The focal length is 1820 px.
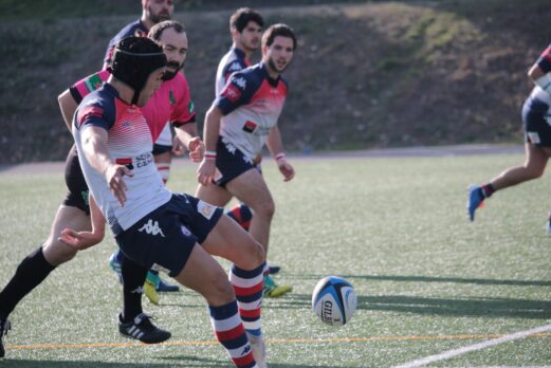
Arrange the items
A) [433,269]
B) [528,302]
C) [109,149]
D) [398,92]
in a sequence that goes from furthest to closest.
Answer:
1. [398,92]
2. [433,269]
3. [528,302]
4. [109,149]

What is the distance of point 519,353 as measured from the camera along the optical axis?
10474mm

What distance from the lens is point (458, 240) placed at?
1922cm

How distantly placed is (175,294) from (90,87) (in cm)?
380

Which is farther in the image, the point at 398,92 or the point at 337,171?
the point at 398,92

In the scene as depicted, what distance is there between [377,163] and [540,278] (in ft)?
79.5

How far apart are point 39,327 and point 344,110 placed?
39805 mm

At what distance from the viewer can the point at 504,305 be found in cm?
1312

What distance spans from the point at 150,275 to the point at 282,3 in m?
51.3

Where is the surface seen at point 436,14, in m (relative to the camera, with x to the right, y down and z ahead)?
(5.14, -5.42, 58.22)

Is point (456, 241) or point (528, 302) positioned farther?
point (456, 241)

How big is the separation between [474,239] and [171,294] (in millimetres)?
5157

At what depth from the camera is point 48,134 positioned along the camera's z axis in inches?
2067

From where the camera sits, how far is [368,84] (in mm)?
53939

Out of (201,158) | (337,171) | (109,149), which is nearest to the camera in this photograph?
(109,149)

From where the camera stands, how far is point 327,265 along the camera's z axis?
1690cm

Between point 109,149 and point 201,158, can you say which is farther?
point 201,158

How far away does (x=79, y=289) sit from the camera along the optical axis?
1529 centimetres

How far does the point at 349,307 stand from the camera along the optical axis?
11.1 meters

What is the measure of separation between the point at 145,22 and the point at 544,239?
5.34m

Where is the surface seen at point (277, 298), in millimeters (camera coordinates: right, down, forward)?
(16, 893, 14193)

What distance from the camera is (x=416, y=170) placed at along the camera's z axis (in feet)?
115

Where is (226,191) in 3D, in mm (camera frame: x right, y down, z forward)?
(-396, 65, 14819)
